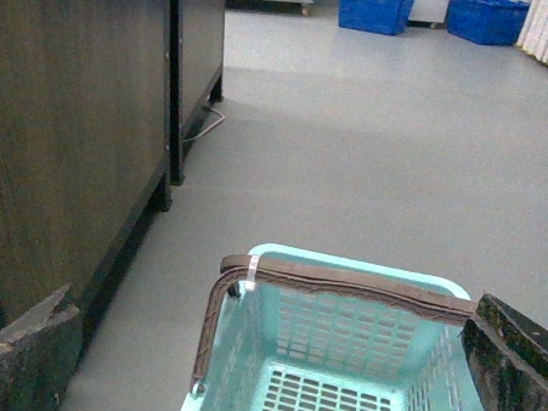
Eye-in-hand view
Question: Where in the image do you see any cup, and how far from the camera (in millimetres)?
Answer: not in view

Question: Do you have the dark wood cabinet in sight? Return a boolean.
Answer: true

